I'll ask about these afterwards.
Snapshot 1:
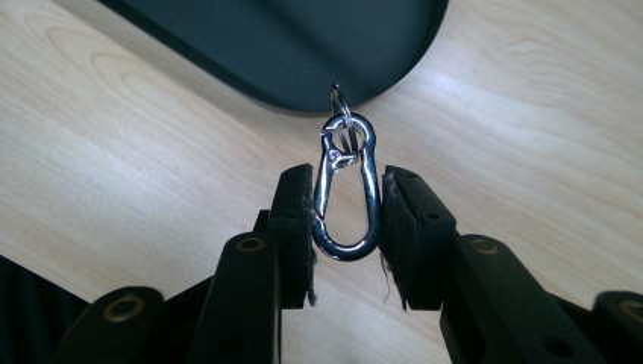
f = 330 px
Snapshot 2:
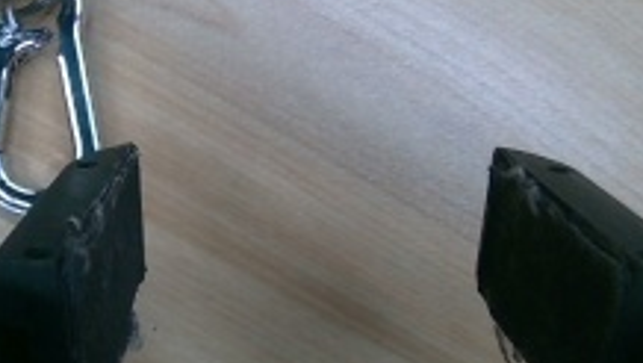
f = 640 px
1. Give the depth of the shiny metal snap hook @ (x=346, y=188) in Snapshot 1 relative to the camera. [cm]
21.4 centimeters
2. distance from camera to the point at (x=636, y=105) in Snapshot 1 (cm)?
21.7 centimeters
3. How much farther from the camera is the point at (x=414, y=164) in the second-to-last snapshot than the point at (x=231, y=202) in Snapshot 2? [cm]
8.8 centimeters
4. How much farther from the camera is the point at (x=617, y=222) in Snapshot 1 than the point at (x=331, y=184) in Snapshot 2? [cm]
9.1 centimeters
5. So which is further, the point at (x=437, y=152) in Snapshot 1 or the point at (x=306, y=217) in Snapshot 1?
the point at (x=437, y=152) in Snapshot 1
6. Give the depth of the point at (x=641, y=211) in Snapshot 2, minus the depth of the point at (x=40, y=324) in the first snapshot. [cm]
-6.3 centimeters
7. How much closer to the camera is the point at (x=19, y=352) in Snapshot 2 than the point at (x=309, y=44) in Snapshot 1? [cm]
14.0 centimeters
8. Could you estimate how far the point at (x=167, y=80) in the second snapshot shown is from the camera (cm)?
12.6 centimeters
